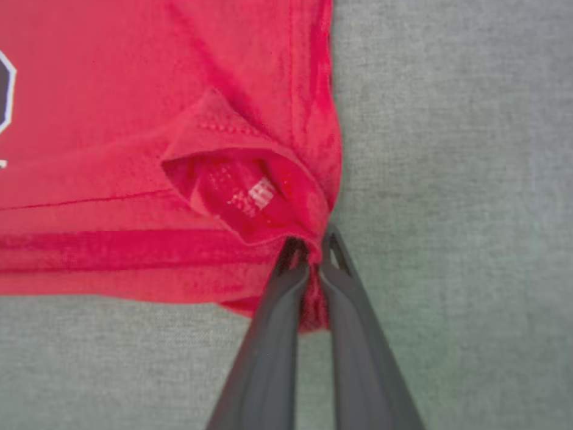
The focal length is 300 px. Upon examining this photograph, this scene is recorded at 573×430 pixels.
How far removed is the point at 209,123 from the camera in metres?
0.106

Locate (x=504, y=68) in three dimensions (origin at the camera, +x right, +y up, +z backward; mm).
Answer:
(82, 55, -104)

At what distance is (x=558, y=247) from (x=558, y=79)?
0.207ft

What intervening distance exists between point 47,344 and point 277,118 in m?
0.138

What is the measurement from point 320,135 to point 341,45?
39 millimetres

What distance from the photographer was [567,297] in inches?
3.94

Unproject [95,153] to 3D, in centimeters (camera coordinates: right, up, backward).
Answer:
(-7.4, 2.4, -12.1)

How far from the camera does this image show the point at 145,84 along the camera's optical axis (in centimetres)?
12.1

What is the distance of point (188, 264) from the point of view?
0.383 feet

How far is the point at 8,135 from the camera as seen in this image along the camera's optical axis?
13.2cm

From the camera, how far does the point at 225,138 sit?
104mm

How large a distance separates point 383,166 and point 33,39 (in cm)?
15.6

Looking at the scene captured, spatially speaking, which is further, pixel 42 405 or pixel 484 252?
pixel 42 405

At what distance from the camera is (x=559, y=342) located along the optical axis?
0.101 m

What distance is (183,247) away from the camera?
0.117m

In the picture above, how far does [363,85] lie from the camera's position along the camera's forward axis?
112 mm

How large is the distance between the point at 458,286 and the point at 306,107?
87 mm

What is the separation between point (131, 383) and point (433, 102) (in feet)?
0.545

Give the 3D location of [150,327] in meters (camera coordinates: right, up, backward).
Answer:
(-0.055, -0.046, -0.125)

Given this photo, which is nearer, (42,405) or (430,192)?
(430,192)
